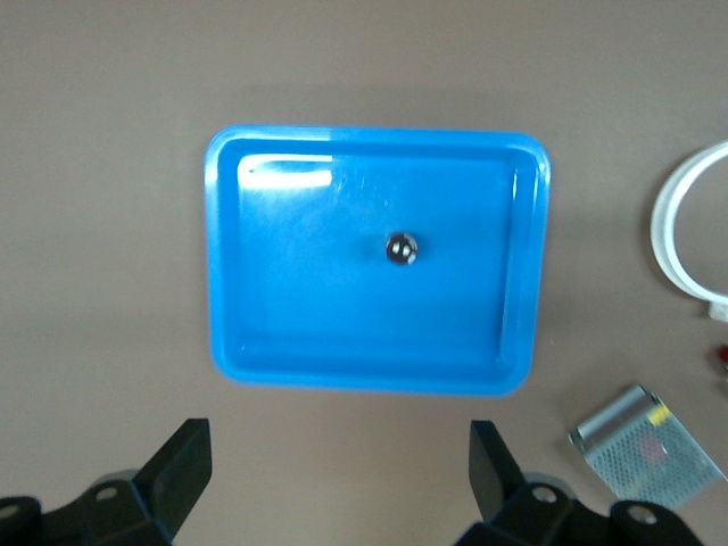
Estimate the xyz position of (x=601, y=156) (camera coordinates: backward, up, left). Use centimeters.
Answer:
(-44.0, 12.2, -23.5)

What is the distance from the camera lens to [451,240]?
0.46 metres

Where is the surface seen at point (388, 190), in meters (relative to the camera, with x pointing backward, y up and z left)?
(-0.452, 0.090, -0.021)

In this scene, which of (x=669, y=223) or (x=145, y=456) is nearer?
(x=669, y=223)

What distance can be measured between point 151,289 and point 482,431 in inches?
17.23

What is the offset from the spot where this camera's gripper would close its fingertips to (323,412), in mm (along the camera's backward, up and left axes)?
(-336, -91, 40)

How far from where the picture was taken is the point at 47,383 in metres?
0.50

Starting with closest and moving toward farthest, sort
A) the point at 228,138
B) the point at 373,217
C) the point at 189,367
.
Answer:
the point at 228,138, the point at 373,217, the point at 189,367

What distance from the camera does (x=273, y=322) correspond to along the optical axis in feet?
1.58

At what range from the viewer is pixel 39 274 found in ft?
1.57

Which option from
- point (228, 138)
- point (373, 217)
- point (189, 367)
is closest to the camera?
point (228, 138)

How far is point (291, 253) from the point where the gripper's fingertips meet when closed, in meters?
0.32

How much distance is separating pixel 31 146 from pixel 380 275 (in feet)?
1.27

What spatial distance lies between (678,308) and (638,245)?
0.276 feet

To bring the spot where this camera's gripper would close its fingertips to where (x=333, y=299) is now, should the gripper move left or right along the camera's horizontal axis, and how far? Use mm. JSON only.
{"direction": "left", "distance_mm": 26}

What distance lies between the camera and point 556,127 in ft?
1.43

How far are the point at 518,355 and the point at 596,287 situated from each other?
0.371 ft

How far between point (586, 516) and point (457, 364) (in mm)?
385

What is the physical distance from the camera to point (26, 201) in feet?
1.53

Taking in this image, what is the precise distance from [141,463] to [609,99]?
0.65 m

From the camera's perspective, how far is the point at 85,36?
0.43 metres

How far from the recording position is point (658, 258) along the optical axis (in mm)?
451

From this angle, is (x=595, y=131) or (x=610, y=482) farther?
(x=610, y=482)

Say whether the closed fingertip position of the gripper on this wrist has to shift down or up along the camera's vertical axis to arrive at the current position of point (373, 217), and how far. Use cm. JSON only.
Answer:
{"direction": "up", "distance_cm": 12.5}

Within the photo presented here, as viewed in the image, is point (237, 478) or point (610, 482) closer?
point (610, 482)

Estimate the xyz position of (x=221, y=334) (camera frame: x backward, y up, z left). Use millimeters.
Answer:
(-459, -60, 153)

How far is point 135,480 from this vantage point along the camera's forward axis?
0.12 meters
